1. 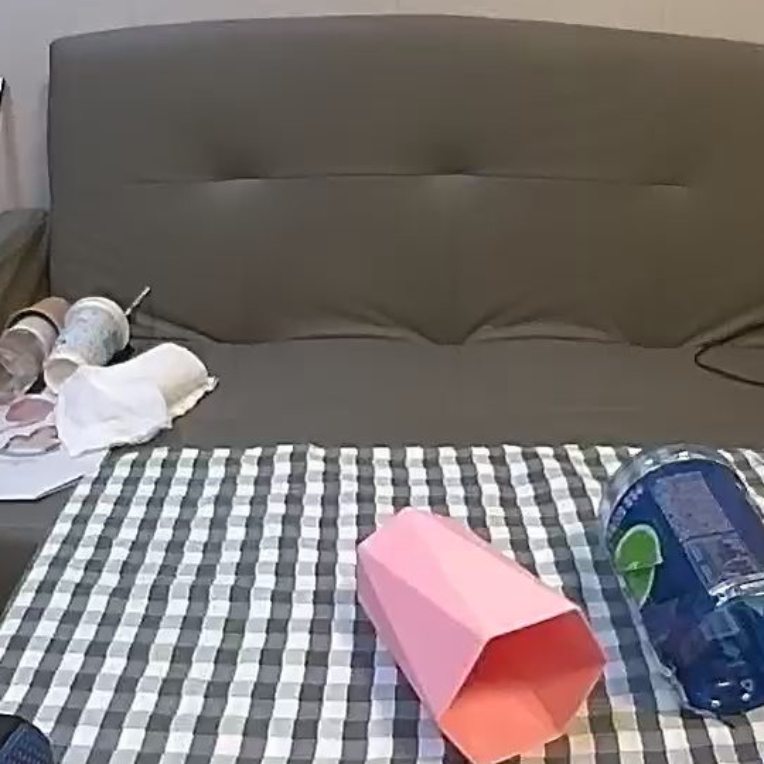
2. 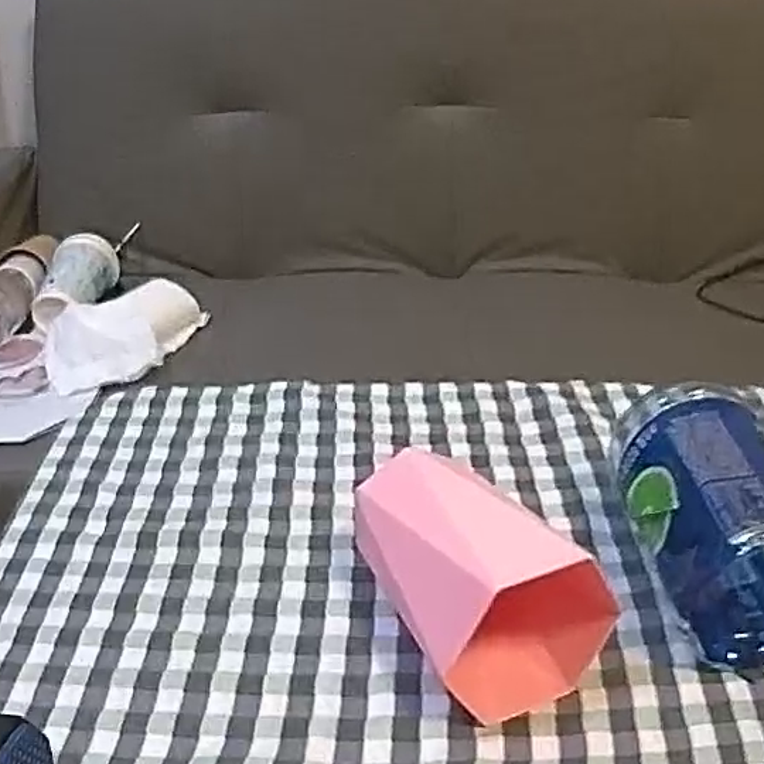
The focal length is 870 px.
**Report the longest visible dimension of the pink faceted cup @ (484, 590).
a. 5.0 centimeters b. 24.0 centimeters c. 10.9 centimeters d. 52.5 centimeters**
c

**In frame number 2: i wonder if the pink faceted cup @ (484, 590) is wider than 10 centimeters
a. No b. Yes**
a

